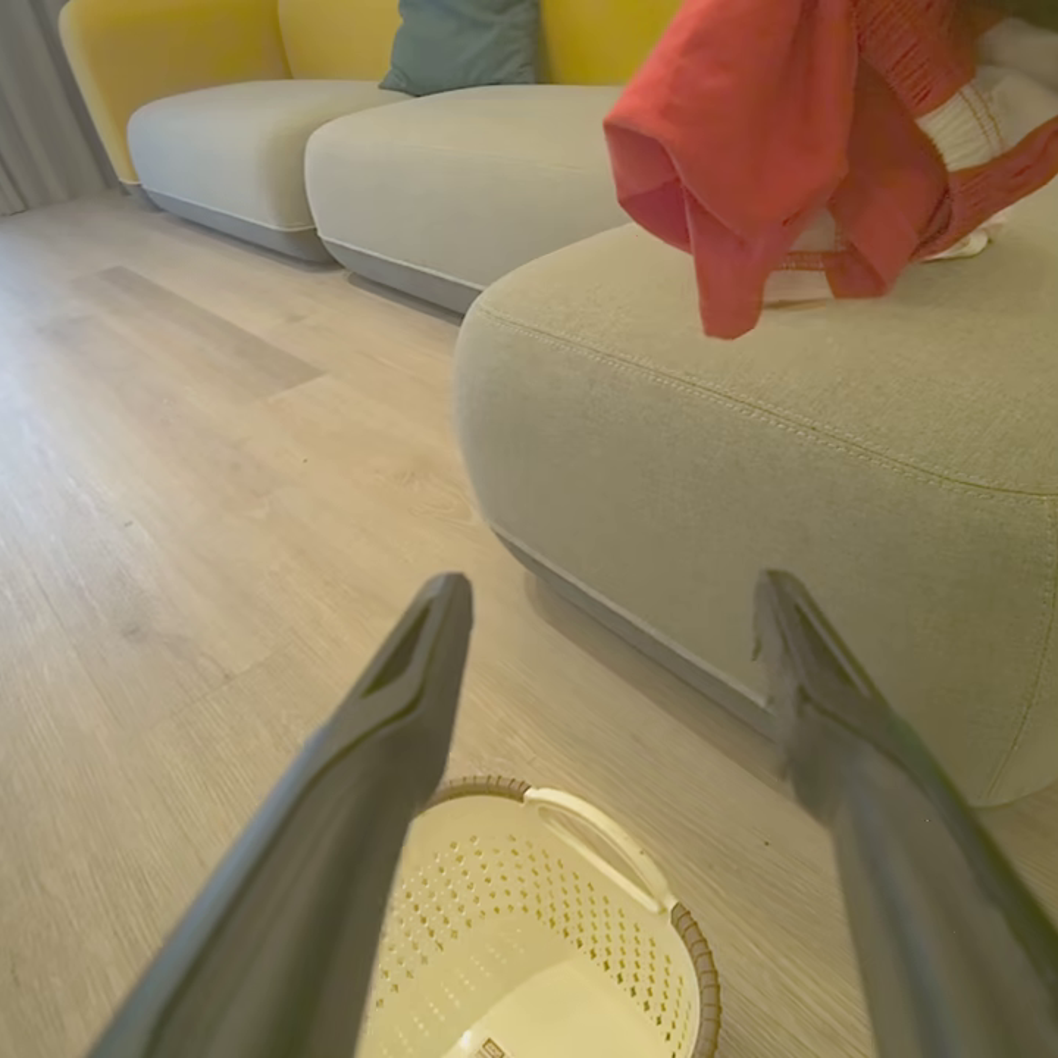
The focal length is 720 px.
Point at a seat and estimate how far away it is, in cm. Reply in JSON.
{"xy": [875, 440], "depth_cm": 39.5}
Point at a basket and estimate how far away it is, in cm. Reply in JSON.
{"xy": [522, 942], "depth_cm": 50.0}
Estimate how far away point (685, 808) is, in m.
0.588
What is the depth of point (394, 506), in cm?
97.4
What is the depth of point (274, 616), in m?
0.815
